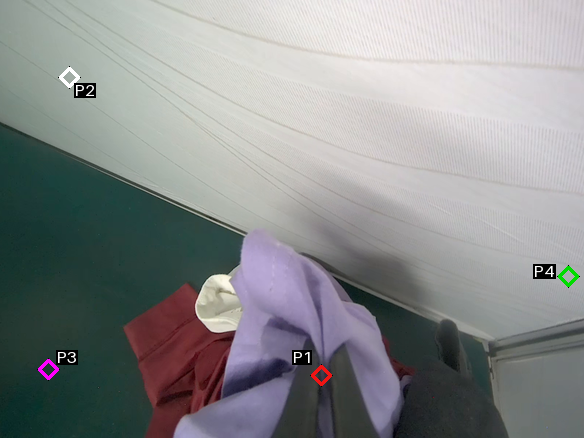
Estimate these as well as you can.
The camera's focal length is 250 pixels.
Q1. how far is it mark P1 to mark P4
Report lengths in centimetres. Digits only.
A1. 46.1

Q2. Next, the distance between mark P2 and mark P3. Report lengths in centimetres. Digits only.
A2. 36.5

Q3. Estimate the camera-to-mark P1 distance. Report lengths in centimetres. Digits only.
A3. 7.7

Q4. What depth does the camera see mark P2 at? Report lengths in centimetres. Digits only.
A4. 36.9

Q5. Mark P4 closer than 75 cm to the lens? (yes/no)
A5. yes

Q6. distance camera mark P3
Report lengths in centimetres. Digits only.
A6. 35.3

